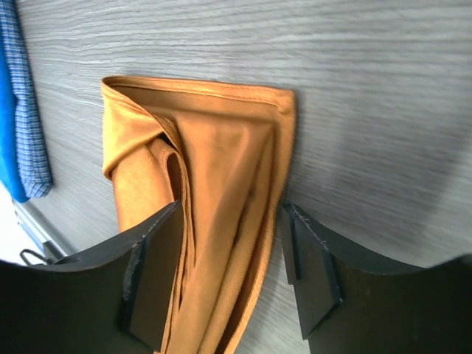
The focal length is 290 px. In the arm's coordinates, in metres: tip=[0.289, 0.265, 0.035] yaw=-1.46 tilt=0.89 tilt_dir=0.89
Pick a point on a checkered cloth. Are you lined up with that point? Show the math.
Checkered cloth: pixel (32, 154)
Spot straight below the gripper: (236, 209)
Error right in the picture ≈ -0.350 m
Error up in the picture ≈ -0.019 m (measured in the arm's xy plane; from this camera angle, the point appears above the landing spot)
Picture right, in the arm's axes = (cos(yaw), sin(yaw)) = (cos(-1.46), sin(-1.46)) = (0.111, -0.994)
Picture up, in the arm's axes = (-sin(yaw), cos(yaw)) = (0.994, 0.111)
Move = error right × picture right + error up × picture up = -0.350 × (0.111, -0.994) + (-0.019) × (0.994, 0.111) = (-0.058, 0.346) m
Goal = tip + move = (0.289, 0.265) + (-0.058, 0.346) = (0.231, 0.611) m
Distance to move = √((-0.058)² + 0.346²) = 0.351 m
Lined up (within 0.02 m)? 0.351 ≥ 0.02, so no
